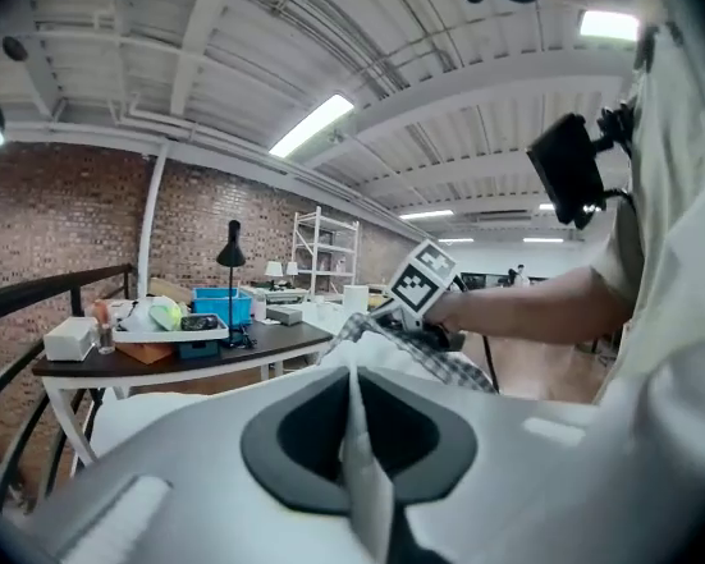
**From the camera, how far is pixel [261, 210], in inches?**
107.7in

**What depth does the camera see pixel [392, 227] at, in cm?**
532.3cm

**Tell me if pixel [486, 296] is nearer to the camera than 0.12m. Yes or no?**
no

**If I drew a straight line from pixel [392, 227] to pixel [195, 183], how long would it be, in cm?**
467.7cm

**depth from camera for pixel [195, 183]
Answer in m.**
1.966m

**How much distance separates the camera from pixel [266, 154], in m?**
2.194m

